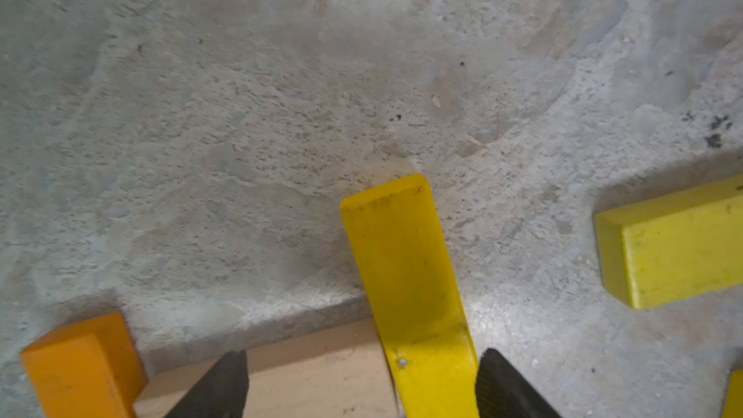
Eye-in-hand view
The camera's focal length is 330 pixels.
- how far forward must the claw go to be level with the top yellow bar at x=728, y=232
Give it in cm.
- 2.5 cm
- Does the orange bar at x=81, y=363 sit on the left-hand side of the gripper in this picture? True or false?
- true
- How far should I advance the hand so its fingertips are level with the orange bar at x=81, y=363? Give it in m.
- 0.010 m
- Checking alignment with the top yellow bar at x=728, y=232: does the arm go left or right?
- right
